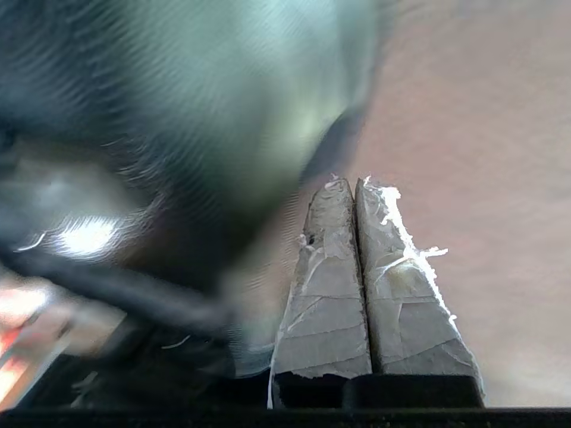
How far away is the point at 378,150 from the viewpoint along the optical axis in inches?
10.42

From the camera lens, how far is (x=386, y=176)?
28.0 cm

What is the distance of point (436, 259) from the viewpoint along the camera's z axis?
0.336 m

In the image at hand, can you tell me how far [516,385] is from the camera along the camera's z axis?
1.583ft
